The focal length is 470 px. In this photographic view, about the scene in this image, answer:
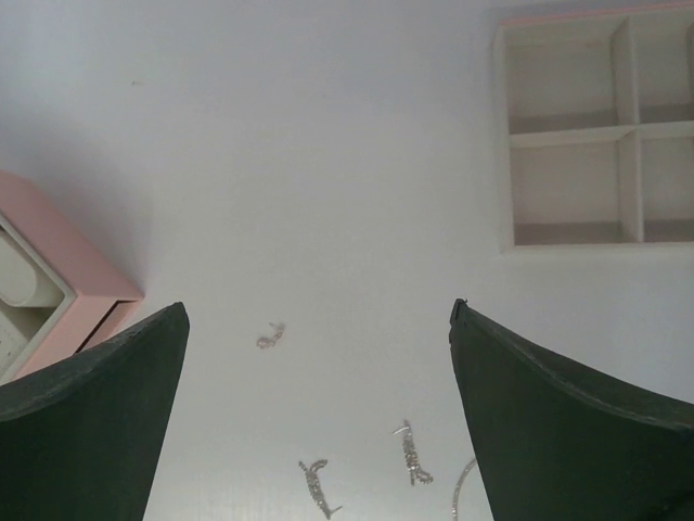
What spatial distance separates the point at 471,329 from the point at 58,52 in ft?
1.54

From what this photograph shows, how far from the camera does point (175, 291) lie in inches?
14.96

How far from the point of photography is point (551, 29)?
346 millimetres

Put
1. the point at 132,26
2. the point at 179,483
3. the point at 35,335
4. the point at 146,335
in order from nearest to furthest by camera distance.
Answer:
the point at 146,335 → the point at 35,335 → the point at 179,483 → the point at 132,26

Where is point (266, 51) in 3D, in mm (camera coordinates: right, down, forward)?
(-68, -176, 390)

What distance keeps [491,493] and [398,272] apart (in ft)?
0.81

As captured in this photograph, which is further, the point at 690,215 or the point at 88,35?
the point at 88,35

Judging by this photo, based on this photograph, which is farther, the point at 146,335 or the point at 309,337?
the point at 309,337

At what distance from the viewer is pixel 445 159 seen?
14.24 inches

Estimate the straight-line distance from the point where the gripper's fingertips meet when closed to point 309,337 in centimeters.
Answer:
21.8

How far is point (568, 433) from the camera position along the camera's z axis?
0.264 feet

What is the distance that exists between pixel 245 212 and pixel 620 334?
292 millimetres

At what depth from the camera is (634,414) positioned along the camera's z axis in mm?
72

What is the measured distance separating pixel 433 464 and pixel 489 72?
297 millimetres

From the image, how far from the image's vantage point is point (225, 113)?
0.39 meters

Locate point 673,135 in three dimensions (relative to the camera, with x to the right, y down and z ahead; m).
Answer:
(0.224, -0.086, 0.330)

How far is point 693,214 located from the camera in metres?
0.33

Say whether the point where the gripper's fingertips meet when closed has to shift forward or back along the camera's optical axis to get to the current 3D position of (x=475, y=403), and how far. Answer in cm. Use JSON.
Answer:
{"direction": "back", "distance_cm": 2.3}

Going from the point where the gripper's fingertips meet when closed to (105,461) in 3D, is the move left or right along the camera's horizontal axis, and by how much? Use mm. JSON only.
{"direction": "left", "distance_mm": 38}

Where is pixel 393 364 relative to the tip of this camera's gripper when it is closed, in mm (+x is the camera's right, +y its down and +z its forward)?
(44, 61, 204)

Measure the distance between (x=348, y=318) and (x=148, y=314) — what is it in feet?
0.55

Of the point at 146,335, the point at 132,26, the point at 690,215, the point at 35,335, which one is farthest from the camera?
the point at 132,26

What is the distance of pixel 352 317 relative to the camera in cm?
36.0

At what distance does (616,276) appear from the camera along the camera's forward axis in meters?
0.34

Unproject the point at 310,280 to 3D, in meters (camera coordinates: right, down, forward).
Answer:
(-0.029, 0.016, 0.366)

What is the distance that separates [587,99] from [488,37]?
8.8 centimetres

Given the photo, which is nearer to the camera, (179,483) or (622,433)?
(622,433)
